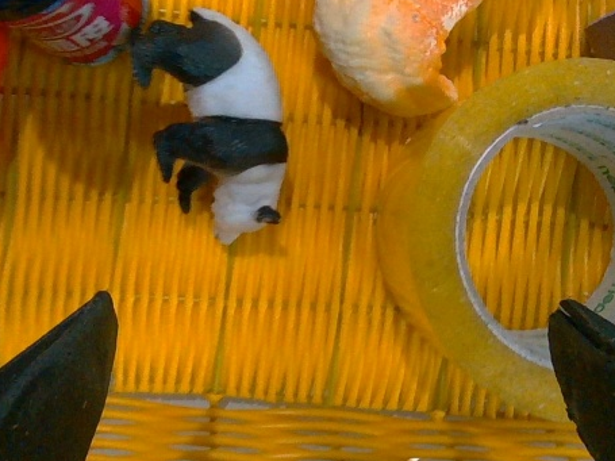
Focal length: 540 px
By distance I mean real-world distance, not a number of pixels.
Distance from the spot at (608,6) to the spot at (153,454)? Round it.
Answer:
approx. 9 in
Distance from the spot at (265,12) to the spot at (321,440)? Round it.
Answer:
approx. 6 in
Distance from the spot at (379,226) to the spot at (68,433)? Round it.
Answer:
approx. 5 in
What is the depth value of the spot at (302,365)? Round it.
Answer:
approx. 8 in
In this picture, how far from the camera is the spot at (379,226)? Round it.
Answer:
approx. 8 in
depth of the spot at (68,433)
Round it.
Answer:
approx. 3 in
